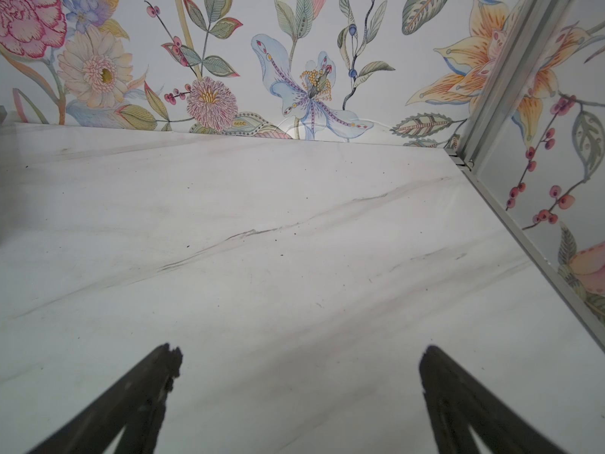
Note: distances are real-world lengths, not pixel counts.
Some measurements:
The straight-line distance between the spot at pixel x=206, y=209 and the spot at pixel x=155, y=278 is 9.4 cm.
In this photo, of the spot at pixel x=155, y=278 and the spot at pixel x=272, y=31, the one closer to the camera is the spot at pixel x=155, y=278.
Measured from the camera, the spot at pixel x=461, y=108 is 43.6 cm away.
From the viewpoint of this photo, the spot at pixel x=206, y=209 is 29.2 cm away.
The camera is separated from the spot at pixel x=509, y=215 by 39.0 cm.
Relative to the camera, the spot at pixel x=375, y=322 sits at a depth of 21.0 cm.
